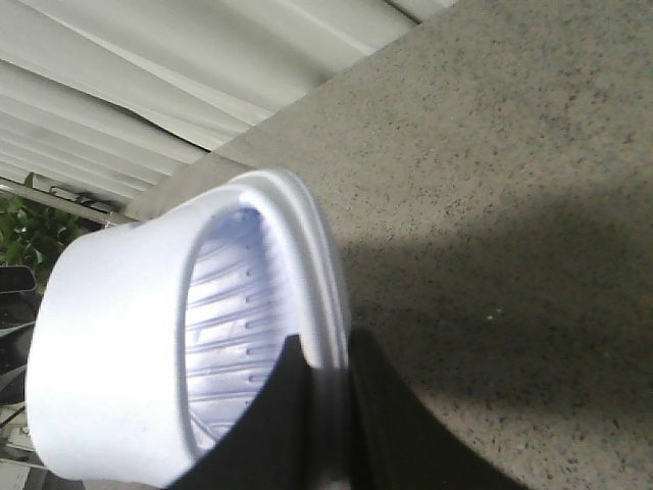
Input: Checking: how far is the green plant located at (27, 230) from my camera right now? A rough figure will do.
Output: about 151 centimeters
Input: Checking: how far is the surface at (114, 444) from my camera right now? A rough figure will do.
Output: about 13 centimeters
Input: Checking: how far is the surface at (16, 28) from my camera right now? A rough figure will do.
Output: about 63 centimeters
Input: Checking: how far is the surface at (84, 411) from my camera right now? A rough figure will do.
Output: about 14 centimeters
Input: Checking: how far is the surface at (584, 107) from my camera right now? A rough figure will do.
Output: about 27 centimeters
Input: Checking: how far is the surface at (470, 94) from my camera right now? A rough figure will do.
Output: about 36 centimeters
